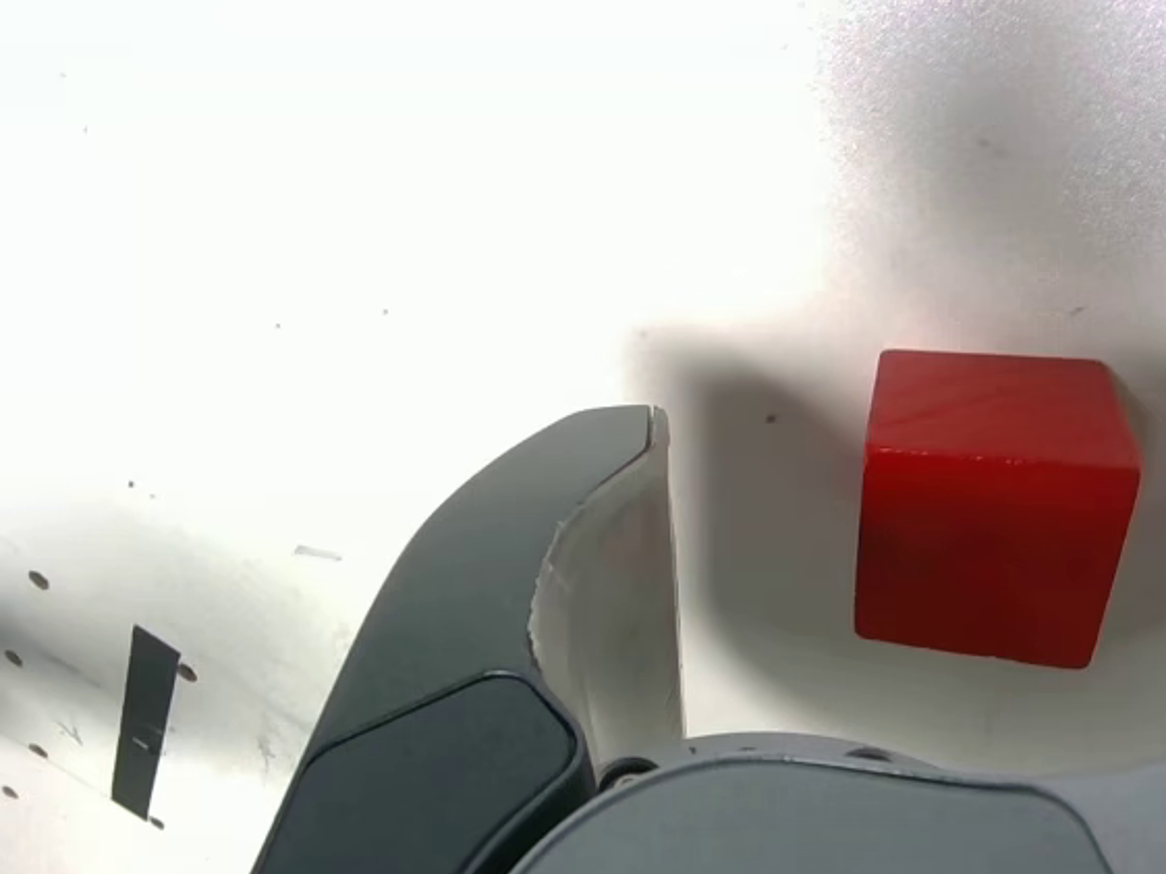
Input: How wide do my fingers need to spread to hold the cube in cm? Tell me briefly.
Output: Somewhere near 4.0 centimetres.
Input: the depth at the cube in cm? Answer in a sentence.
Output: I'd say 12.5 centimetres.
